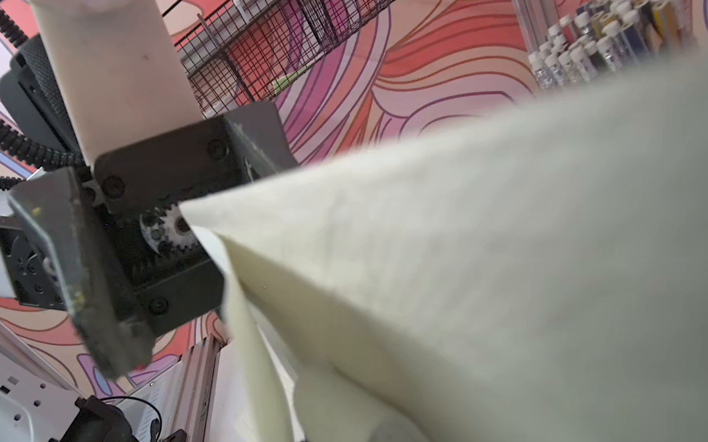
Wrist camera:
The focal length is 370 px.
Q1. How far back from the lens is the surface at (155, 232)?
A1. Around 141 mm

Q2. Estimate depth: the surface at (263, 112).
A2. Around 149 mm

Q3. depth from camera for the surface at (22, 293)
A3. Around 221 mm

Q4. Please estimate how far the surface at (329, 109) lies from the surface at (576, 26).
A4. Around 379 mm

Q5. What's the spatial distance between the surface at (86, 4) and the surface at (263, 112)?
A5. Around 70 mm

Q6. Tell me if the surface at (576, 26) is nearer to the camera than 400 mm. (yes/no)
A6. Yes

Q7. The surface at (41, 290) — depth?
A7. Around 217 mm

